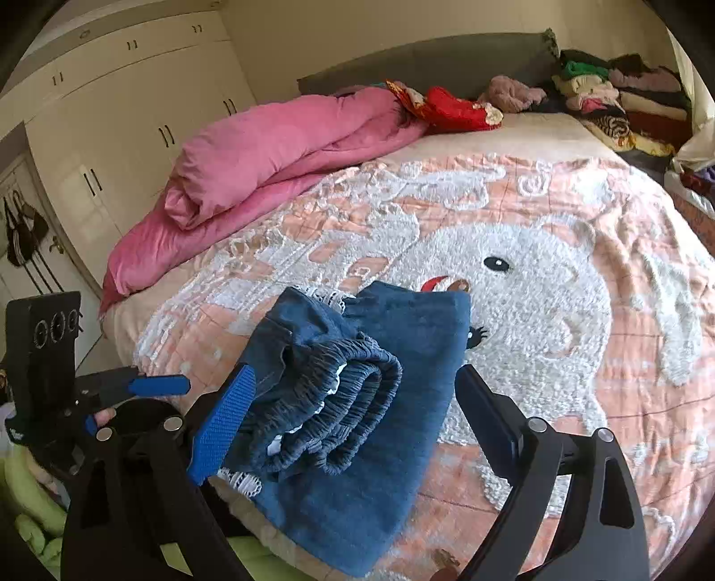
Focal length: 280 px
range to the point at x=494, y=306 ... 0.227 m
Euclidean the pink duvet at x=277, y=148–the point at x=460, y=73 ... 1.637 m
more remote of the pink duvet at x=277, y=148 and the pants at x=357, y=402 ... The pink duvet
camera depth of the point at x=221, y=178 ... 0.526 m
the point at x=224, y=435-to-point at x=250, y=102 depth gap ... 2.141 m
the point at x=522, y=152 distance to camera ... 0.550 m
